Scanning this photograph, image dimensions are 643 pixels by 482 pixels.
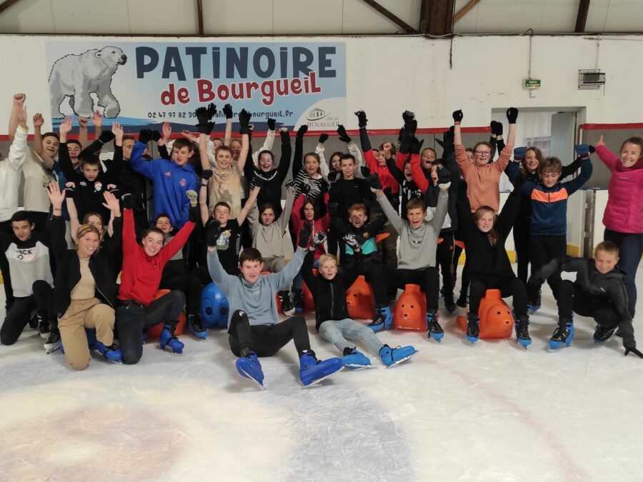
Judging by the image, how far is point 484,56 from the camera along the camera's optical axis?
21.9ft

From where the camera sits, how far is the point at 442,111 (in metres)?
6.69

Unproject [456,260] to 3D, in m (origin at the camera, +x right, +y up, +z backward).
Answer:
(1.09, -0.16, -4.65)

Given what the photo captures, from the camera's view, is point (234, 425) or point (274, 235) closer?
point (234, 425)

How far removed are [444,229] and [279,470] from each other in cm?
272

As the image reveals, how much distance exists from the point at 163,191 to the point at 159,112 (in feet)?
7.93

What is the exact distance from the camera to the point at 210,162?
459cm

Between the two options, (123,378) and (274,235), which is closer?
(123,378)

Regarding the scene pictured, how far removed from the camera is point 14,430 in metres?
2.54

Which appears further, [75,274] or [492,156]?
[492,156]

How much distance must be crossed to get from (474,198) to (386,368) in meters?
1.68

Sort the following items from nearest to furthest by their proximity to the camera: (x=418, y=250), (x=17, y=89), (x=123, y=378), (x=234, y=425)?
1. (x=234, y=425)
2. (x=123, y=378)
3. (x=418, y=250)
4. (x=17, y=89)

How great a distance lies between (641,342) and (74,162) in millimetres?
4066

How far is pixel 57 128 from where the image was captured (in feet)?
19.9

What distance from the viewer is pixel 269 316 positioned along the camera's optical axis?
11.2ft

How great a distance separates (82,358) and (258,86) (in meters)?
3.98

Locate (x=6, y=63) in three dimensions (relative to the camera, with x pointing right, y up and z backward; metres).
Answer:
(-3.33, 1.88, -5.91)

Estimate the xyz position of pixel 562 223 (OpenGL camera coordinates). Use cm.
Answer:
(169, 13, -402)

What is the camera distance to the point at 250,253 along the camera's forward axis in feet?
11.2

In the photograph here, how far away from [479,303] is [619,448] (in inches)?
58.8

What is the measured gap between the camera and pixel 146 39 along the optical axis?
6.12 meters

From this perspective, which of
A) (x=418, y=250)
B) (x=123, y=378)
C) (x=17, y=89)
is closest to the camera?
(x=123, y=378)

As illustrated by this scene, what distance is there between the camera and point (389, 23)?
6658mm
